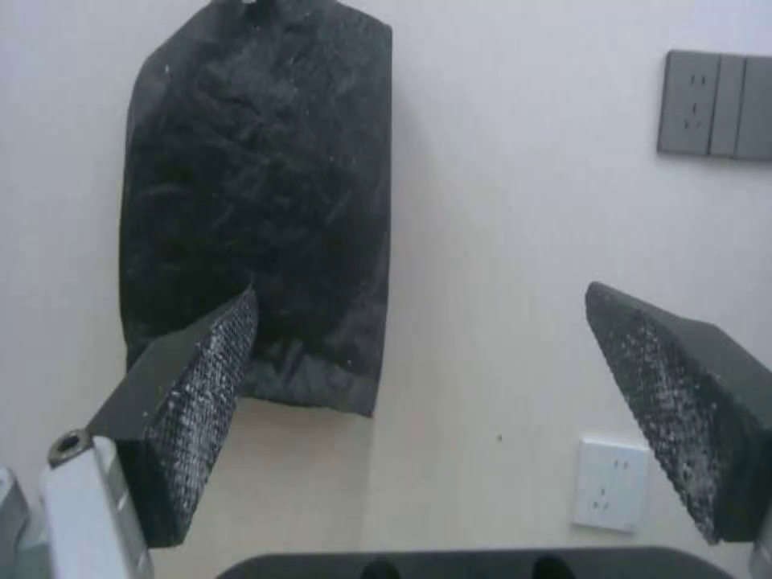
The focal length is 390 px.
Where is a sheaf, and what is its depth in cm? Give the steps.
Pixel: (257, 184)
Edges: (122, 197), (390, 210)
Size in pixels = √((390 − 122)² + (210 − 197)²) = 268 px
Real size ≈ 28.7 cm
Distance = focal length × real size / size in pixels = 390 × 28.7 / 268 = 41.8 cm
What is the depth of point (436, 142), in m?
0.44
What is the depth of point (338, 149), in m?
0.39
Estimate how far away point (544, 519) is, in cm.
51.0
